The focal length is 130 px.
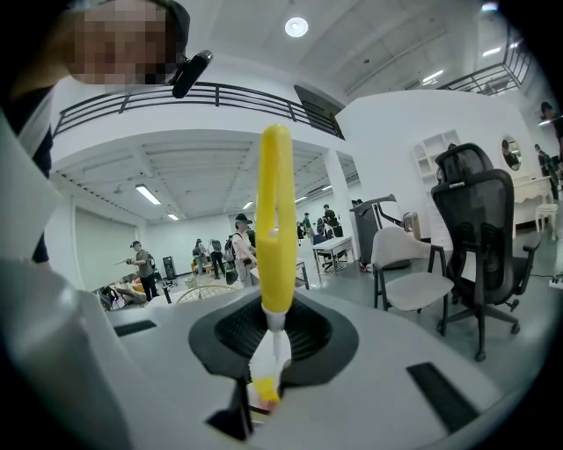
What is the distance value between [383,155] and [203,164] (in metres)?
3.89

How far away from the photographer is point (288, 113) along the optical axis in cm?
238.9

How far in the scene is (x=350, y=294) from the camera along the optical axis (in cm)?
142.4

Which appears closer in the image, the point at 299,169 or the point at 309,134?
the point at 309,134

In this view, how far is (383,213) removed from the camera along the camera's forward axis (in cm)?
161.2

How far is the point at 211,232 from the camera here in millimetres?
5783

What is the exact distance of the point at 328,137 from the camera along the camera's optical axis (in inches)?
101.12

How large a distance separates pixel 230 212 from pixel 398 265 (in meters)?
6.21

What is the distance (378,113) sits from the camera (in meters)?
2.07

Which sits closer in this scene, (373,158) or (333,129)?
(373,158)

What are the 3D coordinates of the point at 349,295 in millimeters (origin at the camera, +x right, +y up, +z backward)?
(863, -911, -1413)

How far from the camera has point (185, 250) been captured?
5.16 metres

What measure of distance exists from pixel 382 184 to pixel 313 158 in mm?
1871

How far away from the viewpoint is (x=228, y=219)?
6.23 metres

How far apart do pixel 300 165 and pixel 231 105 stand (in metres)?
2.42

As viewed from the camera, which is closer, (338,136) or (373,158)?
(373,158)

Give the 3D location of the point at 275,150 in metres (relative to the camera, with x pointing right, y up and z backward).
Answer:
(-0.002, 0.043, -0.075)

